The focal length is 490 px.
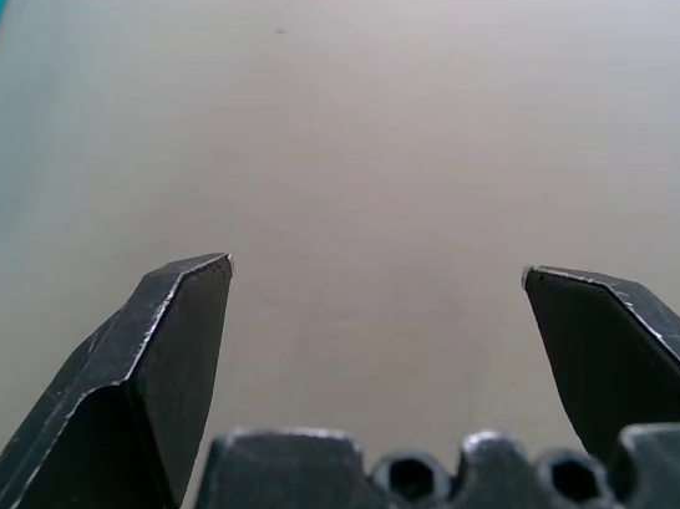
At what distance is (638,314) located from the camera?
0.221ft

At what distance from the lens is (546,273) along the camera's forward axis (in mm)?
90

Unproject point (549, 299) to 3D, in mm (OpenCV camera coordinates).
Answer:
(39, 8, 90)

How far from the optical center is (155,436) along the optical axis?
6.1cm

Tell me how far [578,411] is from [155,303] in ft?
0.229

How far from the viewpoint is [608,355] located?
0.238 feet

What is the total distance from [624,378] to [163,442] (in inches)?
2.50

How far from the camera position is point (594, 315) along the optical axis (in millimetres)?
75

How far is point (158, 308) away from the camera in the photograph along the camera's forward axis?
0.221 feet

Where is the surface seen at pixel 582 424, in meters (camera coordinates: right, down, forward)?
(0.040, 0.028, 0.081)

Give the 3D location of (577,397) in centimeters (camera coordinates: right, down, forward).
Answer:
(4.0, 2.4, 8.3)

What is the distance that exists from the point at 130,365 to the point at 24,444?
1.3 cm

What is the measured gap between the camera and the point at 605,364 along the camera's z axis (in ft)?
0.241

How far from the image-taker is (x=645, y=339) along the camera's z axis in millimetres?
64

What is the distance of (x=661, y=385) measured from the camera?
0.062 m

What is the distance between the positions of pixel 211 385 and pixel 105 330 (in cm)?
2.4

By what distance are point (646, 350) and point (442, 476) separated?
0.032 meters

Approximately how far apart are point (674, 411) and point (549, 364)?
30 millimetres
